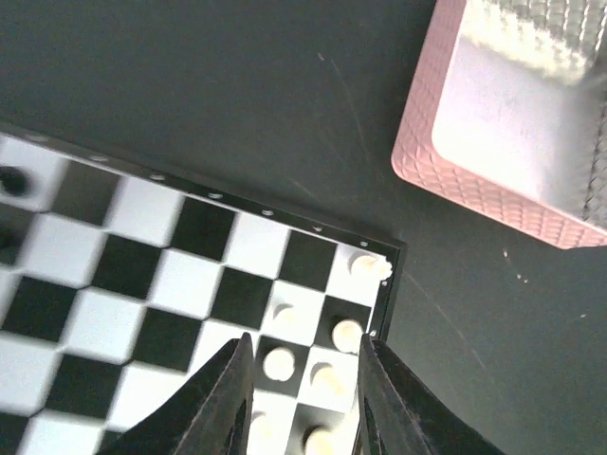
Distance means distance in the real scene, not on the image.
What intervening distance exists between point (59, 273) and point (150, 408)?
0.084m

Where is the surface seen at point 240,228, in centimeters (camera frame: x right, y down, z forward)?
(-3.7, -0.1, 21.4)

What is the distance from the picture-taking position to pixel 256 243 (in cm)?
21.5

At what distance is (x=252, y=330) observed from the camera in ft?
0.688

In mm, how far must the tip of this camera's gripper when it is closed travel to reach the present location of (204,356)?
125

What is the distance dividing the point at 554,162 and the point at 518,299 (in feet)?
0.380

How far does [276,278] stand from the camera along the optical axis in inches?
8.52

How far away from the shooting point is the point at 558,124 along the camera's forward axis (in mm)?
302

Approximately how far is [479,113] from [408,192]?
0.090 m

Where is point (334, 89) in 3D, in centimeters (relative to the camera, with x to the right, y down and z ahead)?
(2.1, -9.7, 25.7)

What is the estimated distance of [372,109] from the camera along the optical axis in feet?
0.862

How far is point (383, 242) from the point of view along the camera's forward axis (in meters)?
0.236

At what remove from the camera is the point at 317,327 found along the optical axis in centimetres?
21.9

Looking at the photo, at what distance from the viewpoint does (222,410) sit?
0.225 feet

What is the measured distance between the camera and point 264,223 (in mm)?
218

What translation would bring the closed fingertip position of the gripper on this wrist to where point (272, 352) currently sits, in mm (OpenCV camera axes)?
(-19, 36, 113)

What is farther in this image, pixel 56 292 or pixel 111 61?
pixel 111 61

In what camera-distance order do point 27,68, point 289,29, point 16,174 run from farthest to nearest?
point 289,29 > point 27,68 > point 16,174

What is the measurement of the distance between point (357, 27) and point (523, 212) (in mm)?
175

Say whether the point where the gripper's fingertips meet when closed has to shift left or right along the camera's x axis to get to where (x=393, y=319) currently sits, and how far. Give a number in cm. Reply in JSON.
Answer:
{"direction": "right", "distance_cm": 5.9}

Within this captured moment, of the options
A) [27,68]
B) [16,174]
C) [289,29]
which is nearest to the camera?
[16,174]

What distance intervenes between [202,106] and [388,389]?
0.211 metres

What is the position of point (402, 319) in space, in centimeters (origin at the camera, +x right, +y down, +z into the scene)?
(6.6, 6.1, 25.1)

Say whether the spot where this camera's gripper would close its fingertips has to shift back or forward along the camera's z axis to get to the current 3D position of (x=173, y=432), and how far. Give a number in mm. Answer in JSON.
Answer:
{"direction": "back", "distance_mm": 42}

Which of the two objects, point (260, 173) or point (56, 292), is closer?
point (56, 292)

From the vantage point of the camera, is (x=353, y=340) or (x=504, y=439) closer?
(x=353, y=340)

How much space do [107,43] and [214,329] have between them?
182mm
